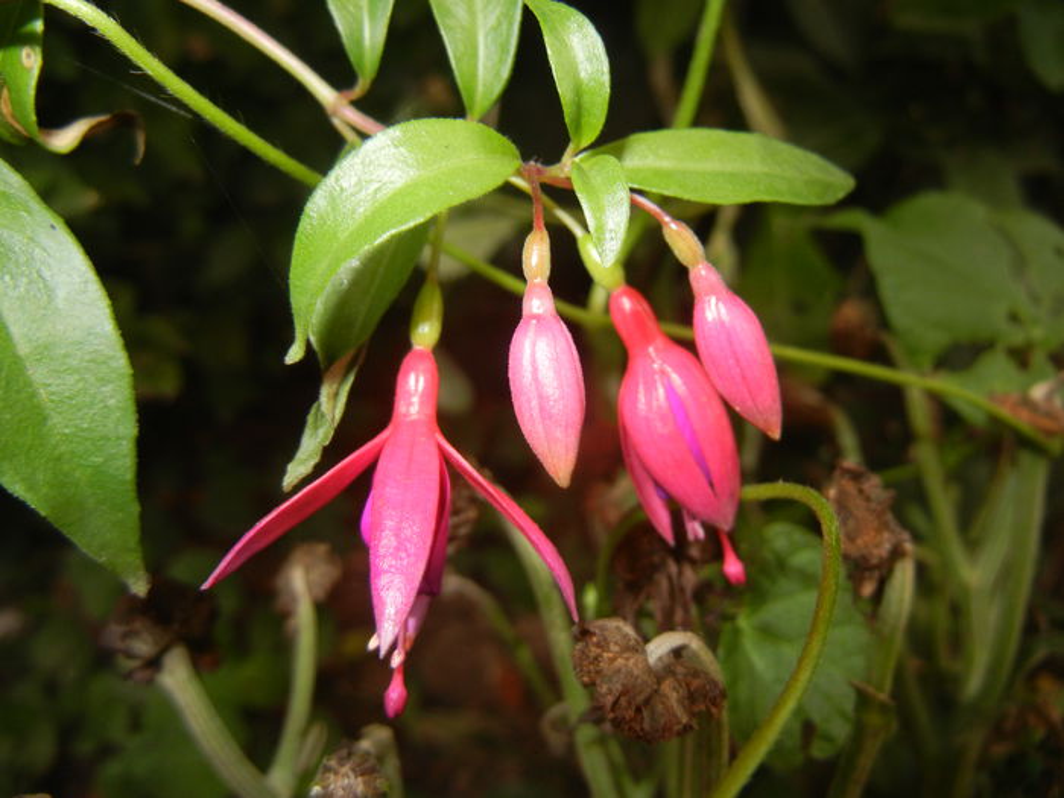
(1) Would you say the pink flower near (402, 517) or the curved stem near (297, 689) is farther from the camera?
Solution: The curved stem
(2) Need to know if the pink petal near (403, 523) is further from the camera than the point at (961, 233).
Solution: No
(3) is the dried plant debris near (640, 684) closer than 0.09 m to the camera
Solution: No
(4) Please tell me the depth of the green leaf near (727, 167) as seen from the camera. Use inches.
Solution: 6.5 in
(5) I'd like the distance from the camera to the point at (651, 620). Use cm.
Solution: 18.6 cm
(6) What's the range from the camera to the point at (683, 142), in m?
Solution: 0.165 m
